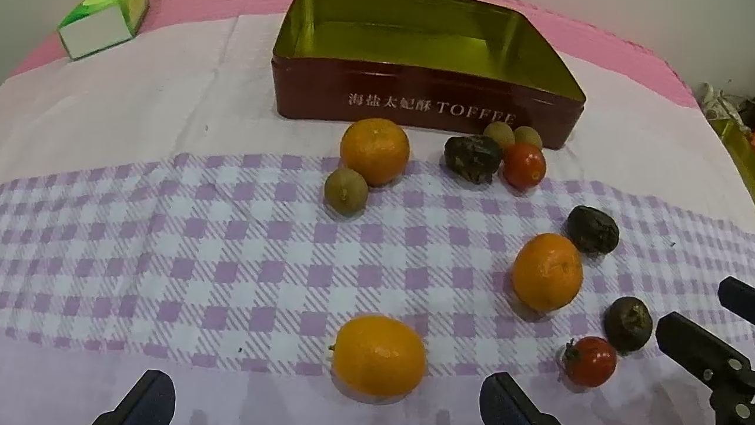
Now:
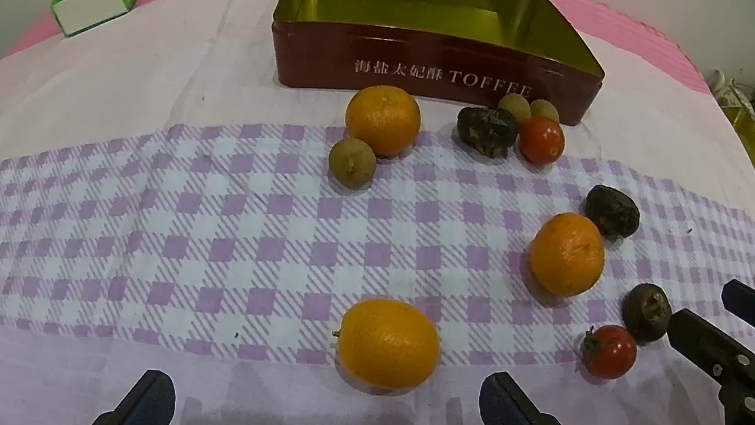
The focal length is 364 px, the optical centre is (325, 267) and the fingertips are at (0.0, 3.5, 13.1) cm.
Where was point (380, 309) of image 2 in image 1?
[371, 325]
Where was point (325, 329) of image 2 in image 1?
[321, 344]
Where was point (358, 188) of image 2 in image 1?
[352, 215]
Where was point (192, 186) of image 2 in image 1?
[197, 212]
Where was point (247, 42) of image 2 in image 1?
[248, 73]
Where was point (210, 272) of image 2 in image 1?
[215, 292]
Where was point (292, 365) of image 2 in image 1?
[291, 377]
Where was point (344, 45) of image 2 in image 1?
[339, 79]
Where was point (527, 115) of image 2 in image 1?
[510, 141]
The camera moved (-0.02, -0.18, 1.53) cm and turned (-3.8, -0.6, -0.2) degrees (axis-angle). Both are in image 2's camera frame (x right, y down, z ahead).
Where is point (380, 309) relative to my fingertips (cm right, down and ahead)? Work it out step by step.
Match in image 1: (371, 325)
Lens distortion: small
Without the rotation = (371, 325) rotated by (3.8, 0.6, 0.2) degrees = (374, 301)
Parallax in y = 301 - 309 = -8 px, too small to triangulate
Estimated depth ≈ 13.4 cm
Right of the camera = (x - centre x) * depth / focal length = (380 - 325) * 13.4 / 364 = 2.0 cm
Down from the camera = (y - centre y) * depth / focal length = (309 - 267) * 13.4 / 364 = 1.5 cm
From the fingertips = (right, down, depth) - fingertips = (2.0, 1.5, 13.4) - (0.0, 3.5, 13.1) = (2.0, -2.0, 0.3) cm
Between the fingers? maybe
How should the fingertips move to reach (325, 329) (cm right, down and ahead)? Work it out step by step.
Match in image 1: (321, 344)
Lens distortion: too large to triangulate
Estimated depth ≈ 15.8 cm
Right of the camera = (x - centre x) * depth / focal length = (325 - 325) * 15.8 / 364 = 0.0 cm
Down from the camera = (y - centre y) * depth / focal length = (329 - 267) * 15.8 / 364 = 2.7 cm
From the fingertips = (right, down, depth) - fingertips = (0.0, 2.7, 15.8) - (0.0, 3.5, 13.1) = (0.0, -0.8, 2.7) cm
Between the fingers? no
